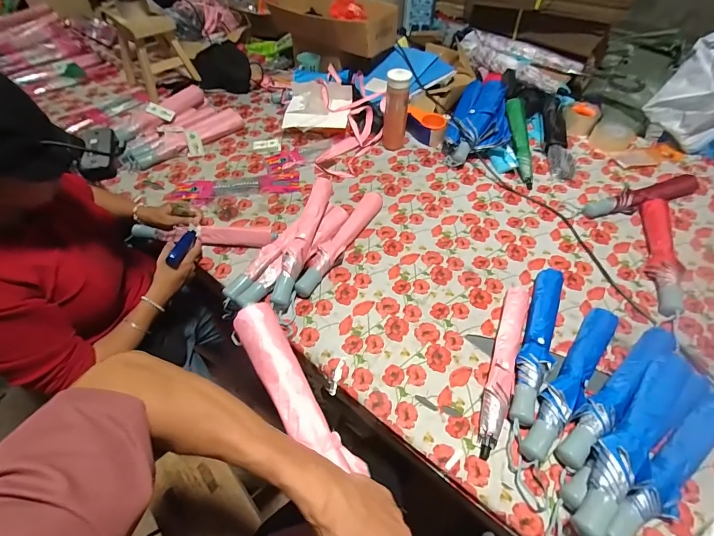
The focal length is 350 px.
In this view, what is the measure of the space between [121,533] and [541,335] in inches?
26.07

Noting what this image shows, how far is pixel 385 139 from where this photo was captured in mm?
1134

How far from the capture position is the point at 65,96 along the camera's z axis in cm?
167.7

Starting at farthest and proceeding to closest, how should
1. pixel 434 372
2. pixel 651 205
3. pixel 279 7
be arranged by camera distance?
pixel 279 7
pixel 651 205
pixel 434 372

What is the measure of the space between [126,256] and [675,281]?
47.55 inches

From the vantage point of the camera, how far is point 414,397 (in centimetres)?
62.3

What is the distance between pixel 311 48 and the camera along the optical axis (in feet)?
4.883

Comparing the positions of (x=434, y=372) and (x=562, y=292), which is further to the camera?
(x=562, y=292)

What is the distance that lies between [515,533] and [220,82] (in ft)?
5.748

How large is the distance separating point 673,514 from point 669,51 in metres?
2.409

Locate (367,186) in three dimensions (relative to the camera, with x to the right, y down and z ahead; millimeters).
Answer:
(31, -237, 1018)

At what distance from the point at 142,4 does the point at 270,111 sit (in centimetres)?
64.9

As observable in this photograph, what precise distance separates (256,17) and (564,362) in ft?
7.070

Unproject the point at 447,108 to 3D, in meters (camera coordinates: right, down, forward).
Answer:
(0.308, -0.539, 1.184)

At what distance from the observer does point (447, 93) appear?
1.173 metres

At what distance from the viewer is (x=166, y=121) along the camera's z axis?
1.240 meters

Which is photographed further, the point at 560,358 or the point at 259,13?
the point at 259,13

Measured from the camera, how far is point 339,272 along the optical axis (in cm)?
80.9

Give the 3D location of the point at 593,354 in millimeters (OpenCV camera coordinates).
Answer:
(432, 159, 639)

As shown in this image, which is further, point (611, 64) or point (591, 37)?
point (611, 64)

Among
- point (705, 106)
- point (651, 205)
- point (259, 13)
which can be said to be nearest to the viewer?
point (651, 205)

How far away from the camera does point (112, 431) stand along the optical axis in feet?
0.897

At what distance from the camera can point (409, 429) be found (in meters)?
0.589
